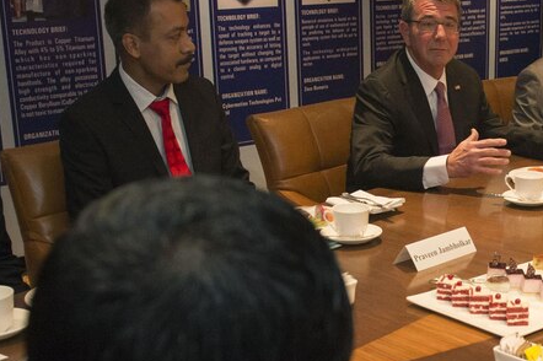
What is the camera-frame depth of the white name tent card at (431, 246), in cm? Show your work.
Edges: (396, 262), (472, 237)
Real size parallel to the image plane: about 21.1 cm
Size in the image = sqrt((472 - 396)^2 + (262 - 237)^2) = 80 px
Focal length: about 1040 px
Depth = focal length * real size / size in the image = 1040 * 21.1 / 80 = 274.3 cm
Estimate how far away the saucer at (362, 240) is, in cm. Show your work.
Edges: (321, 234), (383, 232)
Real size parallel to the image plane: about 17.4 cm
Size in the image = sqrt((383 - 321)^2 + (234 - 232)^2) = 62 px
Depth = focal length * real size / size in the image = 1040 * 17.4 / 62 = 291.9 cm
